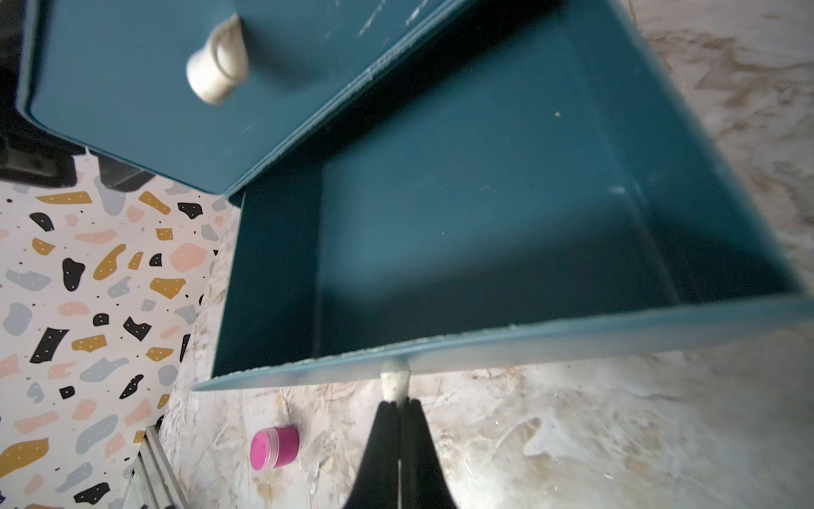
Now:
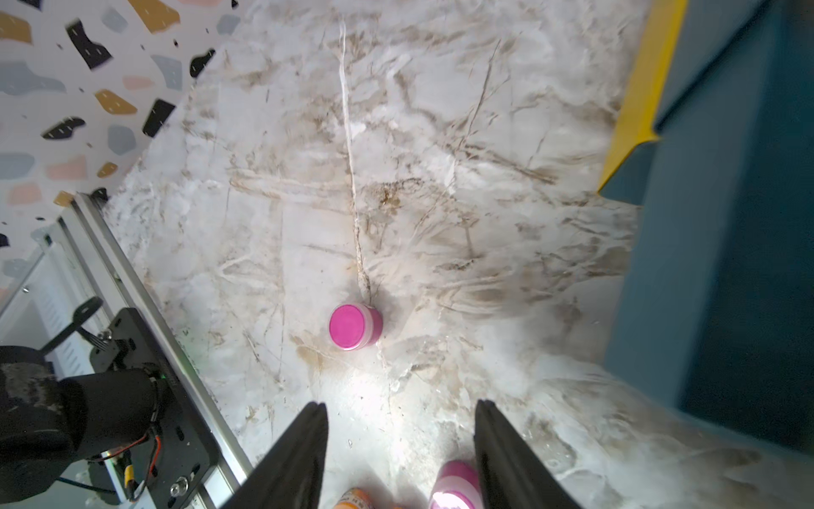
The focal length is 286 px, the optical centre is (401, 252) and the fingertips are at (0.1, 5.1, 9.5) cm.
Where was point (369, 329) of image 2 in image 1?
[275, 445]
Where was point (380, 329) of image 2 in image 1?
[297, 442]
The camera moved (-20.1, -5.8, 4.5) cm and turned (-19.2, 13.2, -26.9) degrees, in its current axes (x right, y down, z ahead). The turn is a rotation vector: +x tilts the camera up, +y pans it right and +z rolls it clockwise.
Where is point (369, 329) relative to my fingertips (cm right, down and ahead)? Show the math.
Same point in image 1: (275, 445)
Lens distortion: small
Without the rotation = (275, 445) rotated by (19.2, -13.2, 26.9) degrees = (152, 259)
Disparity in x = 152 − 369 = -217 px
Pixels from centre = 152 − 401 = -249 px
Depth = (focal length × move right − pixels from centre × move ahead) ÷ disparity = (286 × (-20.1) − (-249) × 4.5) ÷ (-217) = (-5748.6 − (-1120.5)) ÷ (-217) = -4628.1 ÷ (-217) = 21.3 cm
Right of the camera ≈ -2.4 cm
Down from the camera ≈ 5.3 cm
Offset = (right, down, depth) − fingertips = (-2.4, 5.3, 21.3) − (0.1, 5.1, 9.5) = (-2.5, 0.2, 11.8) cm
Between the fingers? no
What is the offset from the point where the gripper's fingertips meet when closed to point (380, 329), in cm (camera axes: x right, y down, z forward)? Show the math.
Same point in image 1: (297, 442)
Lens distortion: small
Without the rotation = (297, 442) rotated by (19.2, -13.2, 26.9) degrees = (177, 265)
Disparity in x = 177 − 380 = -203 px
Pixels from centre = 177 − 401 = -224 px
Depth = (focal length × move right − pixels from centre × move ahead) ÷ disparity = (286 × (-20.1) − (-224) × 4.5) ÷ (-203) = (-5748.6 − (-1008)) ÷ (-203) = -4740.6 ÷ (-203) = 23.4 cm
Right of the camera ≈ -1.7 cm
Down from the camera ≈ 5.8 cm
Offset = (right, down, depth) − fingertips = (-1.7, 5.8, 23.4) − (0.1, 5.1, 9.5) = (-1.8, 0.7, 13.9) cm
Between the fingers? no
